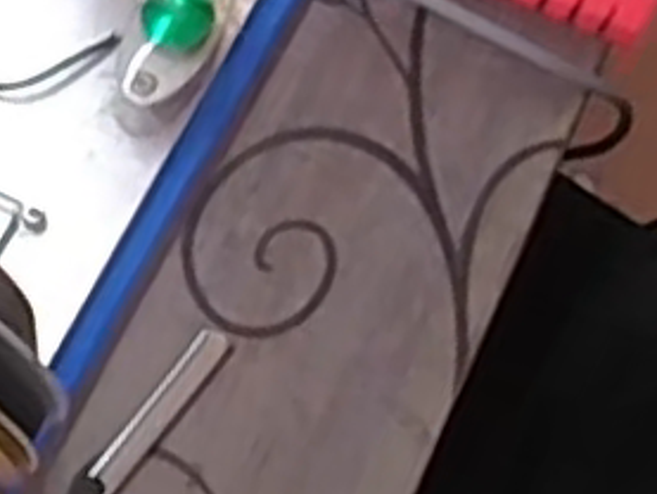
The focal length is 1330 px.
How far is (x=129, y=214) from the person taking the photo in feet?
1.389

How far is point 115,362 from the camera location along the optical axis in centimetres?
43.0

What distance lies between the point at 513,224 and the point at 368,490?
0.107 meters

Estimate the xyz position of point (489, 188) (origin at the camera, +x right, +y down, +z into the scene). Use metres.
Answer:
(0.055, -0.020, 0.479)

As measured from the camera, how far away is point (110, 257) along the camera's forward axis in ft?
1.381

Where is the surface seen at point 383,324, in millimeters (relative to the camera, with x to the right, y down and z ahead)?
(18, 26, 455)

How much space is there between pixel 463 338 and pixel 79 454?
135 millimetres

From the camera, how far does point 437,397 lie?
0.451m

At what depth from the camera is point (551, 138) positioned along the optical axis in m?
0.490

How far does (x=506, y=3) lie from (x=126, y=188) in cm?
16.2

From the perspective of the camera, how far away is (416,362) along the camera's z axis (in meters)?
0.453

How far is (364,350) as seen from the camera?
45.1 centimetres

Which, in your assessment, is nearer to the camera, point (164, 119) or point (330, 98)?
point (164, 119)

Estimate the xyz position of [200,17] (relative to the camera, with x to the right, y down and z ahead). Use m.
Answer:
(-0.040, -0.072, 0.421)

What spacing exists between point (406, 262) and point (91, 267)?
110 mm

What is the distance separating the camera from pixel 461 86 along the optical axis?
0.491 meters

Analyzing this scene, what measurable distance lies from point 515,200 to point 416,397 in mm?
80

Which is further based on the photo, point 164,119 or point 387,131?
point 387,131

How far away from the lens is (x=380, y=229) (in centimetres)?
46.5

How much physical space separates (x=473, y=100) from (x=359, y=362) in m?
0.106

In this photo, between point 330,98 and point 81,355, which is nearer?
point 81,355
